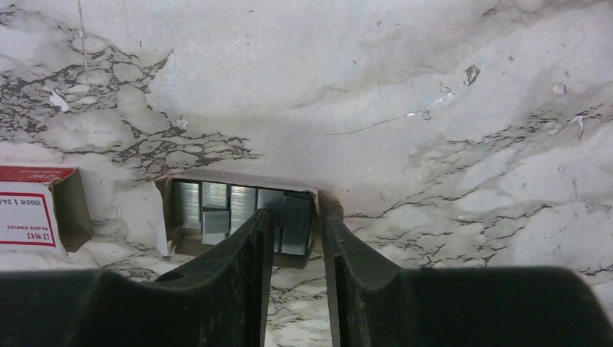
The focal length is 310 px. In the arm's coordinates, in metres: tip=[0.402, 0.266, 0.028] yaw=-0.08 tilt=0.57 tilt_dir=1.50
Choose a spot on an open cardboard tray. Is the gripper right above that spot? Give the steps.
Open cardboard tray: pixel (163, 217)
Spot straight below the gripper: (297, 212)
Offset right in the picture: about -0.065 m
Offset up in the picture: about -0.001 m
Picture right, in the arm's axes = (cos(yaw), sin(yaw)) = (cos(-0.08), sin(-0.08)) = (0.997, -0.080)
Picture up, in the arm's axes = (-sin(yaw), cos(yaw)) = (0.080, 0.997)
Move = offset right * picture right + offset up * picture up = -0.065 * (0.997, -0.080) + (-0.001) * (0.080, 0.997) = (-0.065, 0.004) m
Target = tip + move = (0.402, 0.266) + (-0.065, 0.004) = (0.337, 0.270) m
Length of the move = sqrt((-0.065)^2 + 0.004^2) = 0.065 m
Lined up (within 0.02 m)? 0.065 >= 0.02, so no
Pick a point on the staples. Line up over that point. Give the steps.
Staples: pixel (216, 207)
Spot straight below the gripper: (297, 212)
Offset right in the picture: about -0.040 m
Offset up in the picture: about 0.002 m
Picture right, in the arm's axes = (cos(yaw), sin(yaw)) = (cos(-0.08), sin(-0.08)) = (0.997, -0.080)
Picture up, in the arm's axes = (-sin(yaw), cos(yaw)) = (0.080, 0.997)
Move = offset right * picture right + offset up * picture up = -0.040 * (0.997, -0.080) + 0.002 * (0.080, 0.997) = (-0.040, 0.005) m
Target = tip + move = (0.402, 0.266) + (-0.040, 0.005) = (0.362, 0.271) m
Length of the move = sqrt((-0.040)^2 + 0.005^2) = 0.040 m
Lined up before moving (within 0.02 m)? 0.040 >= 0.02, so no
